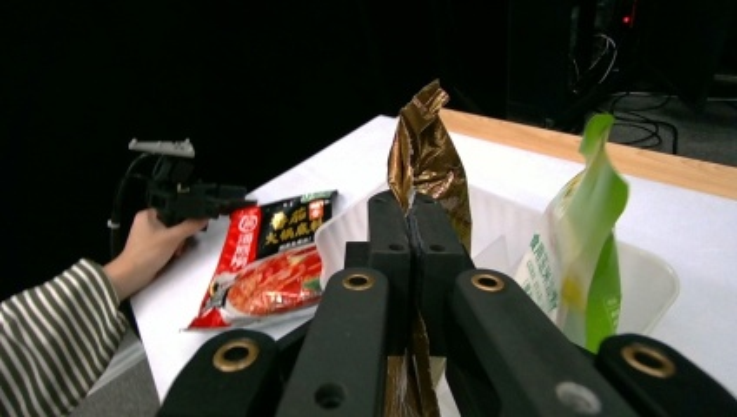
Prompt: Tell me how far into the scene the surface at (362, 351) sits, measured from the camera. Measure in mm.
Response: 55 millimeters.

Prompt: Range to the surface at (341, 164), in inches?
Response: 24.0 inches.

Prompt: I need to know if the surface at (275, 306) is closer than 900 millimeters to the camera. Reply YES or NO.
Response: YES.

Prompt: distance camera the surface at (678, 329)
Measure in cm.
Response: 27.3 centimeters.

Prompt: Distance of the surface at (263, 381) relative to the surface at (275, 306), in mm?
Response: 323 millimeters.

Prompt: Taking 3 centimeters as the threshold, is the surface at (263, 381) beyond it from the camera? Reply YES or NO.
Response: YES.

